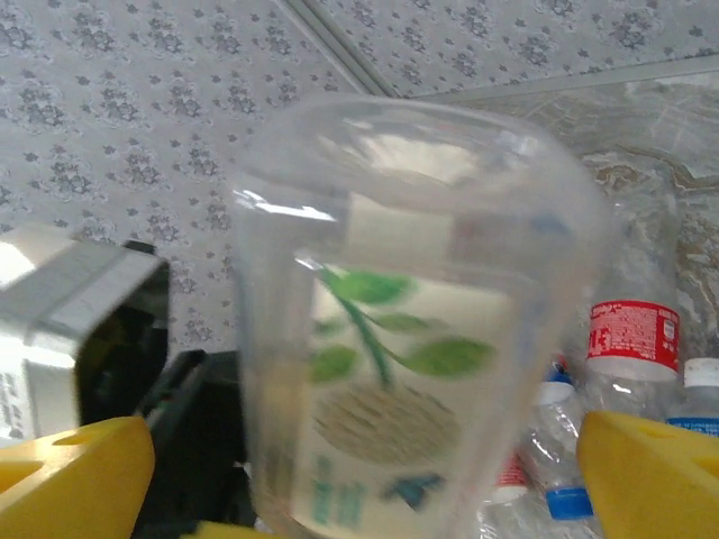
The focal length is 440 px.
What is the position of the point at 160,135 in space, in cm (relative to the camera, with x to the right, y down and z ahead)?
(-28.4, -19.1, 61.7)

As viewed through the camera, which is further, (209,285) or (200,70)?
(209,285)

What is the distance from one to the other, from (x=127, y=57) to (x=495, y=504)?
678 millimetres

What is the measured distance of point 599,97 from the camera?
0.514 meters

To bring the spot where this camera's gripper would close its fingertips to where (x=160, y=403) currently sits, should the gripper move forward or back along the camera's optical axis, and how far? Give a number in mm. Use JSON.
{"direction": "forward", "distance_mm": 56}

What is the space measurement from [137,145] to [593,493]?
66.3cm

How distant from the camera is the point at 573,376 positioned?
388 mm

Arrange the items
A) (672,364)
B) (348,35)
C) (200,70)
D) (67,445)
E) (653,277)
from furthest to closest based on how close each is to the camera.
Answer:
(348,35)
(200,70)
(653,277)
(672,364)
(67,445)

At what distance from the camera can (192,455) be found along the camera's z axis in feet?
0.455

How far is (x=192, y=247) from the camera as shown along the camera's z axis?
67.7 cm

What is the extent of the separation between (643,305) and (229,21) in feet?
2.129

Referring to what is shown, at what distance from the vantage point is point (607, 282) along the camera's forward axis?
41.2 centimetres

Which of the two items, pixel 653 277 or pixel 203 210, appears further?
pixel 203 210

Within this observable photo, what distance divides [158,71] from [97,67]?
2.96 inches

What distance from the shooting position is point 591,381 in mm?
370

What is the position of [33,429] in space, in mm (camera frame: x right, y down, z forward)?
(-78, 38, 103)

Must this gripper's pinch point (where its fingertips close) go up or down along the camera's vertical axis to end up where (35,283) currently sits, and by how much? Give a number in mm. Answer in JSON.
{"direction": "up", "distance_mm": 32}

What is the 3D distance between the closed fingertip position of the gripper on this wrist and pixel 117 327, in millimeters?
65

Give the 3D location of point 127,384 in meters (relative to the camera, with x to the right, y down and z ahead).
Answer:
(-0.065, 0.032, 0.122)

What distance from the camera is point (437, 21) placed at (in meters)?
0.609

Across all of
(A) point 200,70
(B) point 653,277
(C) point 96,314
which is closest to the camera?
(C) point 96,314

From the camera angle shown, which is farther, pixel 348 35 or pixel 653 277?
pixel 348 35

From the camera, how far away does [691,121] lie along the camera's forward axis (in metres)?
0.428

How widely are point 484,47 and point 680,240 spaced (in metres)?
0.379

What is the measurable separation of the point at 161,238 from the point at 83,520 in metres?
0.630

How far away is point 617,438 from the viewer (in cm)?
8.0

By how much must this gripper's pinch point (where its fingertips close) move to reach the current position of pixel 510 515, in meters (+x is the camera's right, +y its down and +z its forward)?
(0.129, 0.178, 0.283)
